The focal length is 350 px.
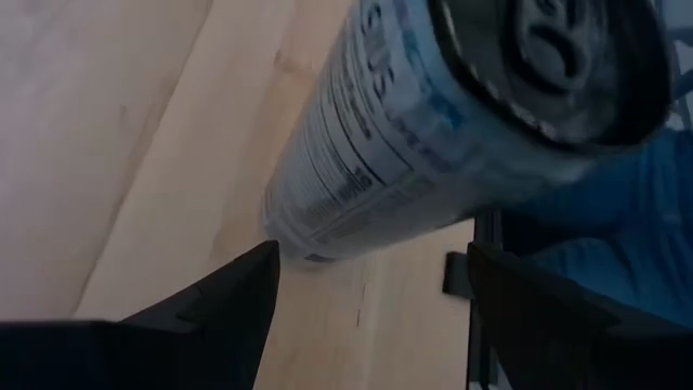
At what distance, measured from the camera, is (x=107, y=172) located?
17.6 cm

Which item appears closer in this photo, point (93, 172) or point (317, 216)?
point (317, 216)

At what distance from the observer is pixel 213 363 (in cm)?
6.3

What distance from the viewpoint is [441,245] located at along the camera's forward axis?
0.765ft

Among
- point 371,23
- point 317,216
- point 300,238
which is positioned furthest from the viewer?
point 300,238

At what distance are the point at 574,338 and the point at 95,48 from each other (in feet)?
0.816

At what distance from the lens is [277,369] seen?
17.6 cm

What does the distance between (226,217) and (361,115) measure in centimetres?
13.3

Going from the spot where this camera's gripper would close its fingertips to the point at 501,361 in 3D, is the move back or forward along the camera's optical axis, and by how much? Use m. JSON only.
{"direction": "back", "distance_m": 0.022}

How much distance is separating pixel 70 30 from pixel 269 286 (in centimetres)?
20.1

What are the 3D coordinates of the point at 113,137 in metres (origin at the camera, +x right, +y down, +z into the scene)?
(-0.124, -0.032, 0.182)

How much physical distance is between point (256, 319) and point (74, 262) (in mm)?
130

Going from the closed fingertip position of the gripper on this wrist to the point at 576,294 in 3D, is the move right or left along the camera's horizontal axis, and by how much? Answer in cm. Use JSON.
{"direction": "right", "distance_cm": 3.7}

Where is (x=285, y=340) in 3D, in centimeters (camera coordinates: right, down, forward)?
(-3.3, 7.4, 18.2)

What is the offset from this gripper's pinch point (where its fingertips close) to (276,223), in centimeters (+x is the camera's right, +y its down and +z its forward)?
(-4.4, -0.7, 5.6)

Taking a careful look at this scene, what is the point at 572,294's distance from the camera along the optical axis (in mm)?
71

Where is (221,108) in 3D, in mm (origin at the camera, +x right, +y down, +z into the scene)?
(-76, -53, 208)

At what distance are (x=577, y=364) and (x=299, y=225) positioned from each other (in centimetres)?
10.1

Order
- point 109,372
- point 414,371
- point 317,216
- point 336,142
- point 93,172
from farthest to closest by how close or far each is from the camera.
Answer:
1. point 414,371
2. point 93,172
3. point 317,216
4. point 336,142
5. point 109,372

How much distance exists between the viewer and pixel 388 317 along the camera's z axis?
0.205 metres

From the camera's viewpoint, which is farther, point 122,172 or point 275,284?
point 122,172

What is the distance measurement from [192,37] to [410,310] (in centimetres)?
21.5

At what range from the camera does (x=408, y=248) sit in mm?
224

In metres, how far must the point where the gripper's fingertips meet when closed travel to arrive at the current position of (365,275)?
0.102

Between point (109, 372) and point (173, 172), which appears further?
point (173, 172)

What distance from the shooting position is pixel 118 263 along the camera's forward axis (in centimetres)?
16.6

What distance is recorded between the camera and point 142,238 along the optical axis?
173mm
